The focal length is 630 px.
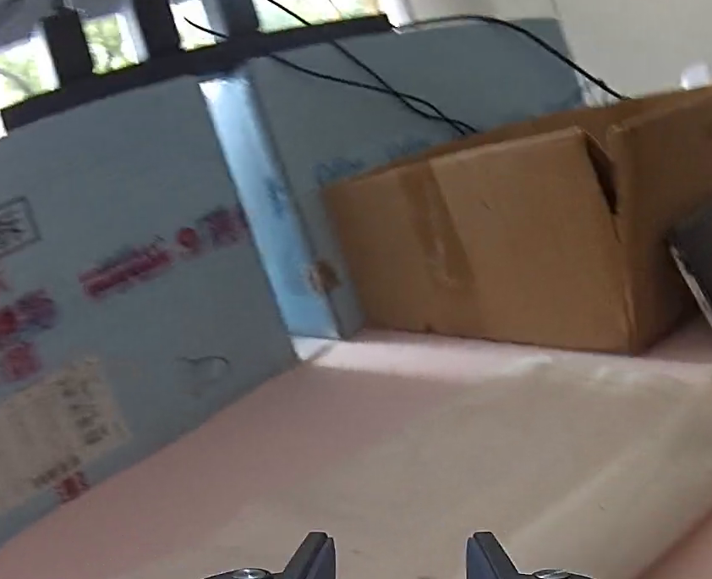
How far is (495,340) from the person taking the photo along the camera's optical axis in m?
0.460

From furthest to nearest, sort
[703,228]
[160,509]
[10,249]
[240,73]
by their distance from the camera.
1. [240,73]
2. [10,249]
3. [160,509]
4. [703,228]

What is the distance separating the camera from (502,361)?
0.416m

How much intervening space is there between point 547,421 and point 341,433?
0.134m

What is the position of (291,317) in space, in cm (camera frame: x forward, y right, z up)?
(67.3, -6.9, -2.9)

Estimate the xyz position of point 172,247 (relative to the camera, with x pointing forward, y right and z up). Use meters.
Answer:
(0.502, -0.149, 0.037)

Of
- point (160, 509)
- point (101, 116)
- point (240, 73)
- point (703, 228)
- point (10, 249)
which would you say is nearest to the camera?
point (703, 228)

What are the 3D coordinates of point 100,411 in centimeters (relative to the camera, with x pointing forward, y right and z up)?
(45.5, -19.9, -8.8)

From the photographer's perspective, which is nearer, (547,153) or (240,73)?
(547,153)

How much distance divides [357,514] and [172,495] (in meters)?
0.152

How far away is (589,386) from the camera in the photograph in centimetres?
33.8

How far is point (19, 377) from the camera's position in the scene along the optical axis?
16.50 inches

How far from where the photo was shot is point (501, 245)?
0.408 metres

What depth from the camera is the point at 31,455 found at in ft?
1.370

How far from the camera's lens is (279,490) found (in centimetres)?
34.4

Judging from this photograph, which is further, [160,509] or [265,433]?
[265,433]

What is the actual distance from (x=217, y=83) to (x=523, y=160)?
0.337 metres

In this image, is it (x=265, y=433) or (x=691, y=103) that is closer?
(x=691, y=103)

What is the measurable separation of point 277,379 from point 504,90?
0.432 metres

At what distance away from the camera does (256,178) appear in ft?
1.959

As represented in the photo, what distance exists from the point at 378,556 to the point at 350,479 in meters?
0.077

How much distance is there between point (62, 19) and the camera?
1.525 feet

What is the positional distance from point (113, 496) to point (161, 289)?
0.167 metres
